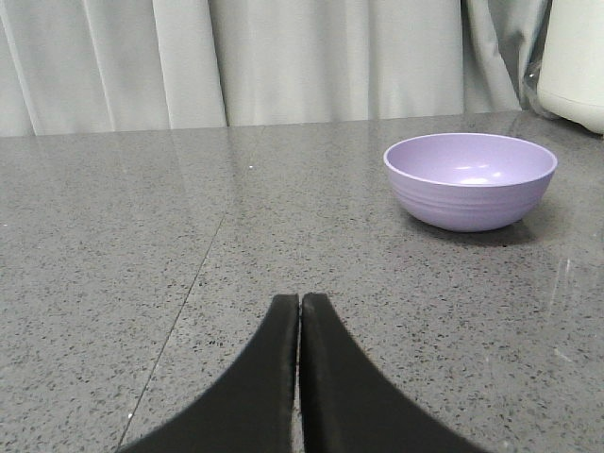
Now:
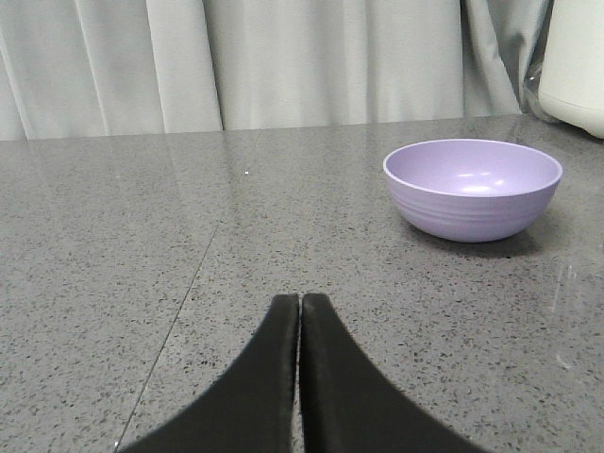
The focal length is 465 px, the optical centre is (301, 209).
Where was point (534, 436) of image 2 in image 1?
[525, 408]
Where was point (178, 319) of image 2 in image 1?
[187, 303]
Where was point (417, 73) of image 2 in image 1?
[418, 70]
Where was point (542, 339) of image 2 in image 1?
[535, 321]
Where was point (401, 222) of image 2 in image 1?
[401, 213]
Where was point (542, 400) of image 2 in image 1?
[533, 376]
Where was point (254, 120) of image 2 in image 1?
[258, 116]
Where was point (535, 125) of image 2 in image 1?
[534, 121]
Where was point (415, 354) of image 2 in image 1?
[413, 335]
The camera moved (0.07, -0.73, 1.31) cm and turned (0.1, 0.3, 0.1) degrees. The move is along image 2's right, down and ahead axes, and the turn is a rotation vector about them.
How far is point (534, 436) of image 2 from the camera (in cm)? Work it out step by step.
Same point in image 1: (525, 408)
Lens distortion: small
Without the rotation = (525, 408) rotated by (-0.1, -0.3, -0.1) degrees = (523, 408)
Shift in y = 408 - 436 = -28 px
Pixels from centre = 408 - 209 = 199 px
Depth = (focal length * move down - pixels from centre * move ahead) / shift = (465 * (-0.73) - 199 * 1.31) / (-28) = (-339.45 - 260.69) / (-28) = -600.14 / (-28) = 21.4 cm
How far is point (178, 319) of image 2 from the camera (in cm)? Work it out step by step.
Same point in image 1: (187, 303)
Lens distortion: small
Without the rotation = (187, 303) rotated by (-0.1, -0.3, -0.1) degrees = (185, 304)
Shift in y = 304 - 319 = -15 px
Pixels from centre = 304 - 209 = 95 px
Depth = (focal length * move down - pixels from centre * move ahead) / shift = (465 * (-0.73) - 95 * 1.31) / (-15) = (-339.45 - 124.45) / (-15) = -463.9 / (-15) = 30.9 cm
